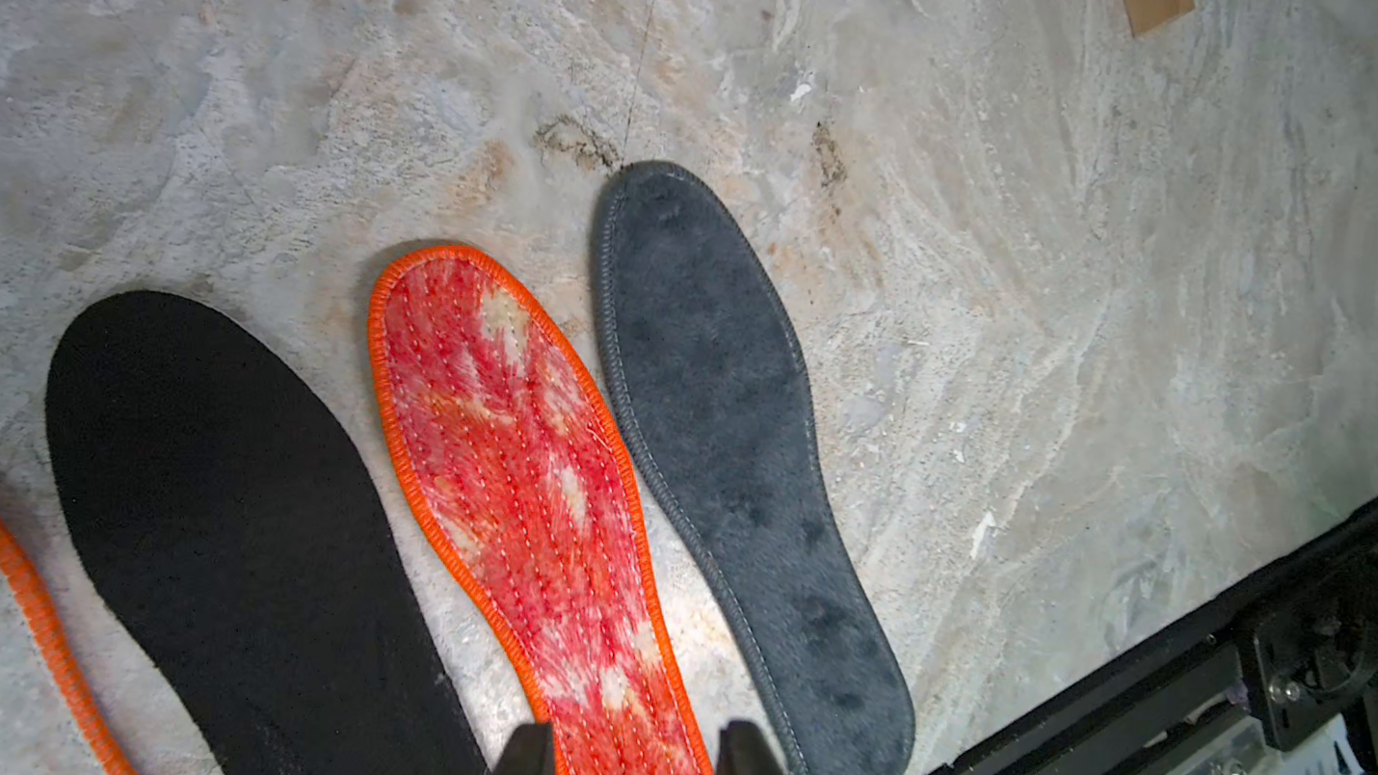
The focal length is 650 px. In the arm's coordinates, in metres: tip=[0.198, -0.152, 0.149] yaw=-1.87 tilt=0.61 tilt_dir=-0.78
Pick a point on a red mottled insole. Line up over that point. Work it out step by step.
Red mottled insole: at (539, 515)
Where the gripper would land: (509, 566)
Offset right in the image ~ 0.010 m
Offset up in the image ~ 0.016 m
Image right, in the arm's axes = (cos(yaw), sin(yaw)) = (cos(-1.87), sin(-1.87)) = (-0.295, -0.956)
Image up, in the arm's axes = (-sin(yaw), cos(yaw)) = (0.956, -0.295)
Move = offset right * image right + offset up * image up = 0.010 * (-0.295, -0.956) + 0.016 * (0.956, -0.295) = (0.012, -0.014) m
Target = tip + move = (0.198, -0.152) + (0.012, -0.014) = (0.210, -0.166) m
Distance to move = sqrt(0.012**2 + (-0.014)**2) = 0.018 m
Lined up before moving (within 0.02 m)? 0.018 < 0.02, so yes
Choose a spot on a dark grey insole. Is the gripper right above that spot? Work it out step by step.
Dark grey insole: at (727, 447)
Where the gripper would land: (509, 566)
Offset right in the image ~ 0.084 m
Offset up in the image ~ 0.037 m
Image right, in the arm's axes = (cos(yaw), sin(yaw)) = (cos(-1.87), sin(-1.87)) = (-0.295, -0.956)
Image up, in the arm's axes = (-sin(yaw), cos(yaw)) = (0.956, -0.295)
Move = offset right * image right + offset up * image up = 0.084 * (-0.295, -0.956) + 0.037 * (0.956, -0.295) = (0.011, -0.091) m
Target = tip + move = (0.198, -0.152) + (0.011, -0.091) = (0.209, -0.243) m
Distance to move = sqrt(0.011**2 + (-0.091)**2) = 0.092 m
Lined up (within 0.02 m)? 0.092 >= 0.02, so no
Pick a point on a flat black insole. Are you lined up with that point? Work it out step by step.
Flat black insole: at (240, 544)
Where the gripper would land: (509, 566)
Offset right in the image ~ -0.083 m
Offset up in the image ~ 0.011 m
Image right, in the arm's axes = (cos(yaw), sin(yaw)) = (cos(-1.87), sin(-1.87)) = (-0.295, -0.956)
Image up, in the arm's axes = (-sin(yaw), cos(yaw)) = (0.956, -0.295)
Move = offset right * image right + offset up * image up = -0.083 * (-0.295, -0.956) + 0.011 * (0.956, -0.295) = (0.035, 0.076) m
Target = tip + move = (0.198, -0.152) + (0.035, 0.076) = (0.233, -0.076) m
Distance to move = sqrt(0.035**2 + 0.076**2) = 0.084 m
Lined up (within 0.02 m)? 0.084 >= 0.02, so no
